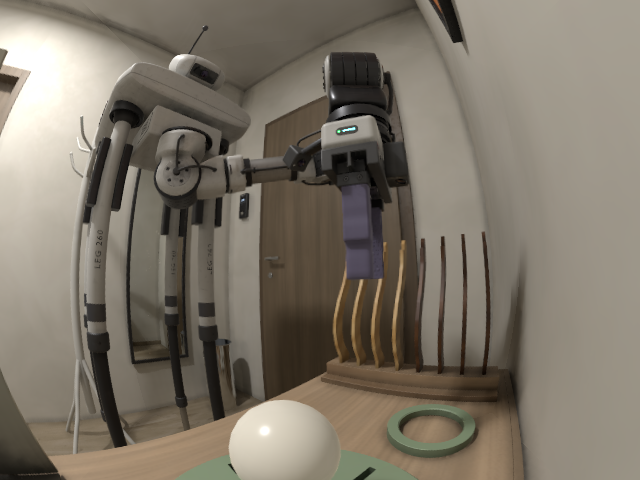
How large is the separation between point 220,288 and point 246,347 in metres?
0.48

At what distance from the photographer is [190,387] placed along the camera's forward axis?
4.744ft

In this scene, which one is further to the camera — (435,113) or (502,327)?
(435,113)

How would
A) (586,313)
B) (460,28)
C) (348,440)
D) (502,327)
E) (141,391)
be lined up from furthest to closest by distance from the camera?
1. (141,391)
2. (502,327)
3. (460,28)
4. (348,440)
5. (586,313)

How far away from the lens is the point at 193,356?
152.6 centimetres

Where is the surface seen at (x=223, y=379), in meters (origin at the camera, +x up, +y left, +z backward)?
(-0.896, 0.620, -1.391)

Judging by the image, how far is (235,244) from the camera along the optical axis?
1.87 m

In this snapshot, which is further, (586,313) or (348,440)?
(348,440)

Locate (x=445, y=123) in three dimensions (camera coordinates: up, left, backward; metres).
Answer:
(0.573, -0.618, -1.062)

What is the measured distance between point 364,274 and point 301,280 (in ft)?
4.08

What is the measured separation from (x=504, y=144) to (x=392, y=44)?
59.26 inches

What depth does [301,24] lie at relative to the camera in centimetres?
139.7

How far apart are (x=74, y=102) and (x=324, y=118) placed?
65.63 inches

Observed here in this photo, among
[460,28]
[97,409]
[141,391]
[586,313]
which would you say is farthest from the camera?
[141,391]

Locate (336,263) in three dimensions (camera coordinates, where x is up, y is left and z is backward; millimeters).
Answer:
(-119, -84, -1291)

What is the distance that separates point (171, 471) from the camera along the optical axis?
139 millimetres

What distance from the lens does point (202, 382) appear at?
5.035 ft

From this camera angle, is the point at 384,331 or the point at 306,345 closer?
the point at 384,331

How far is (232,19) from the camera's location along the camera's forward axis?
1.27 m

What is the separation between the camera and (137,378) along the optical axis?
1151mm

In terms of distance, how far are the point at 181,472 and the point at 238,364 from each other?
1825 millimetres

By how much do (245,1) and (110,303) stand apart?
6.934 feet

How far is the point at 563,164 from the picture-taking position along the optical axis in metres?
0.10
